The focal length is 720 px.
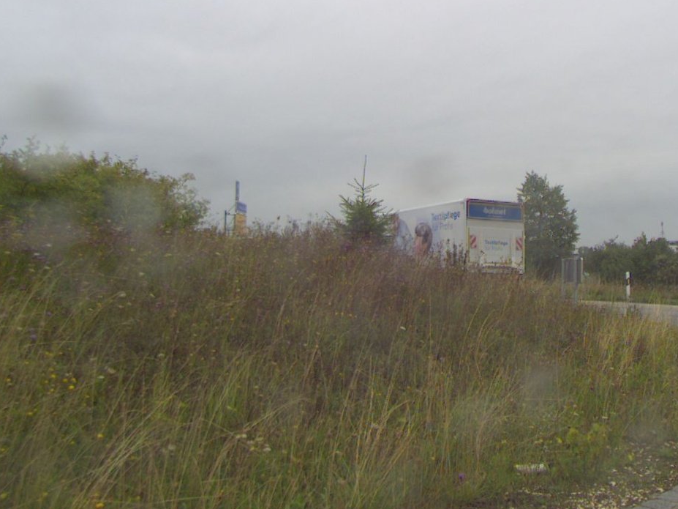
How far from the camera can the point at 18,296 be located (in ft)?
21.1

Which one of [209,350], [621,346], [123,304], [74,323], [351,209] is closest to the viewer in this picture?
[209,350]

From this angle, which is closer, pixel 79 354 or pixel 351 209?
pixel 79 354

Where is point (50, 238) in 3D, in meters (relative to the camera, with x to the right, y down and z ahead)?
(-2.74, -0.15, 7.17)

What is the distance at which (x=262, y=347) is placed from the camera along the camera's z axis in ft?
19.7

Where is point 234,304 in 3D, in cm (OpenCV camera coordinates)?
(-91, 42, 649)

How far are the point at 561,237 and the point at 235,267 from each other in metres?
34.9

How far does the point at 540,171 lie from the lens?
124 ft

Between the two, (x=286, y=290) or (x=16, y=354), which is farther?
(x=286, y=290)

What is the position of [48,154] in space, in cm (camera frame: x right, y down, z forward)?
(-441, -147, 1144)

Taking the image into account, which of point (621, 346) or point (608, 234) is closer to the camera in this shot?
point (621, 346)

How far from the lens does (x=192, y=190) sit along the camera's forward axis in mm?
13764

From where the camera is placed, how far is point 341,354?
6455mm

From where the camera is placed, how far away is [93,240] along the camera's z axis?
7.72 m

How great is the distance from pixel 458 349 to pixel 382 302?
0.89 metres

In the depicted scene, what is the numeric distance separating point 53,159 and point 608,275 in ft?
102

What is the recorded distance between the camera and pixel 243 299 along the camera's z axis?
6.56 meters

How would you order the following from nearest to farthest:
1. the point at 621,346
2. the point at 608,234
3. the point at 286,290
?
the point at 621,346
the point at 286,290
the point at 608,234

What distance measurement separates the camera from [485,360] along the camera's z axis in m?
7.35

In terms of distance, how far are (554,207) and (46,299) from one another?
35536mm

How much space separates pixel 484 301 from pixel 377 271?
232cm

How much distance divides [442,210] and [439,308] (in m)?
17.5

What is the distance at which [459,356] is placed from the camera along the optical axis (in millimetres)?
6593
